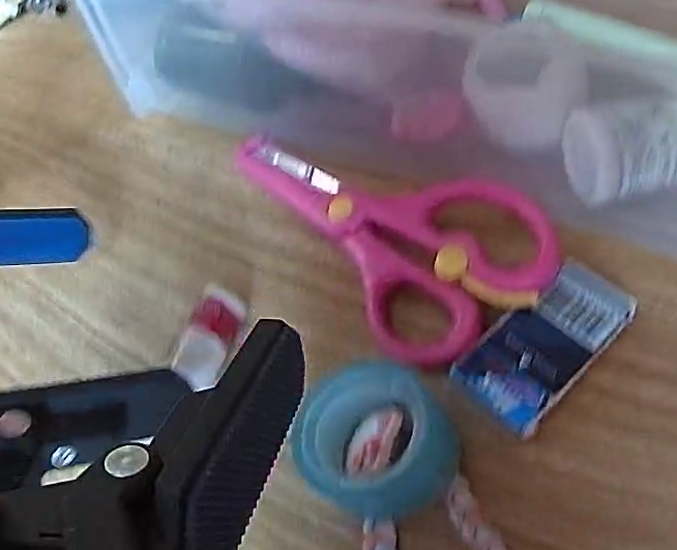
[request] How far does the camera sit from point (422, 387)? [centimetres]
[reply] 16 cm
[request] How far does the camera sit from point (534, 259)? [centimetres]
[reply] 17 cm
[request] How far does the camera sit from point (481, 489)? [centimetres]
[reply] 16 cm
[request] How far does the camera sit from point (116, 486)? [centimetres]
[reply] 8 cm
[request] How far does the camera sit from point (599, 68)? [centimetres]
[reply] 13 cm
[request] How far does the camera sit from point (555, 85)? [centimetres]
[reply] 15 cm
